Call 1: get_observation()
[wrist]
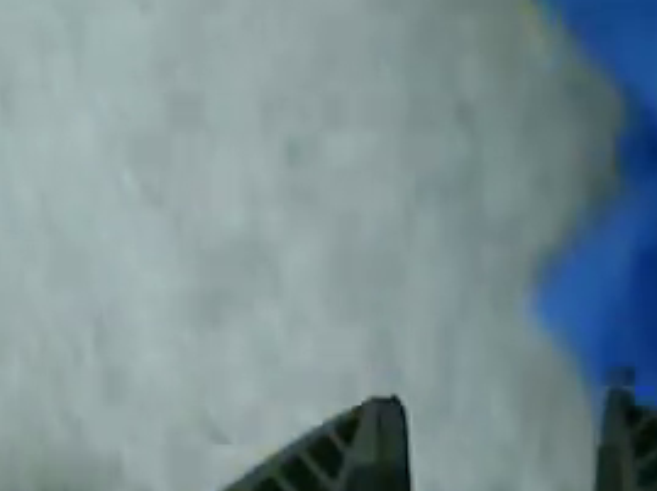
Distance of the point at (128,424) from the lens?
10.4 inches.
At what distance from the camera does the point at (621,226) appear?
9.2 inches.
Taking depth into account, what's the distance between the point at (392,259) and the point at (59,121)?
3.3 inches.
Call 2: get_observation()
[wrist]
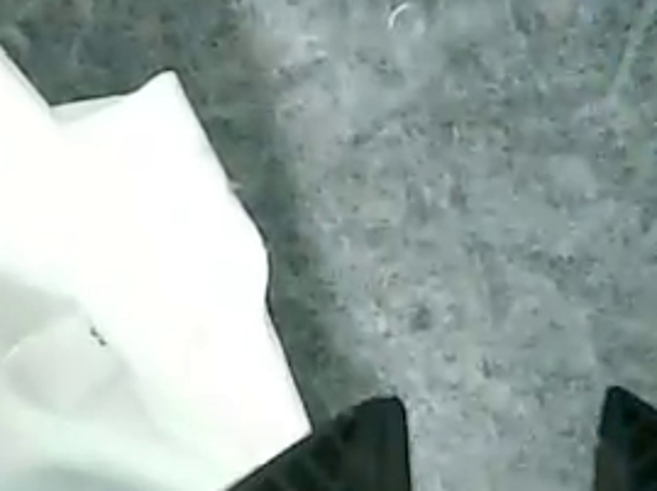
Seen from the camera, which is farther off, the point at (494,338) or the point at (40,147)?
The point at (494,338).
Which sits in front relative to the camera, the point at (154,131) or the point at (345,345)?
The point at (154,131).
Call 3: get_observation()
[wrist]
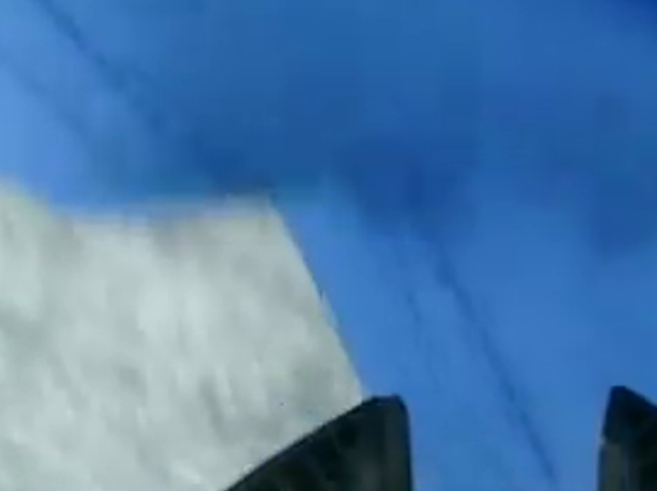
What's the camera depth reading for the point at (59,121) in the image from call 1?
10.6 inches.
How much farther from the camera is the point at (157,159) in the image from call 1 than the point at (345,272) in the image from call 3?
4.3 inches.
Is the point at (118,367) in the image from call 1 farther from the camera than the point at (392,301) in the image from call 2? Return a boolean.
True
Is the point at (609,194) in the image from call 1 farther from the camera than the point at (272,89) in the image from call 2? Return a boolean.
True
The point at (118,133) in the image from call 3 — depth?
5.9 inches.
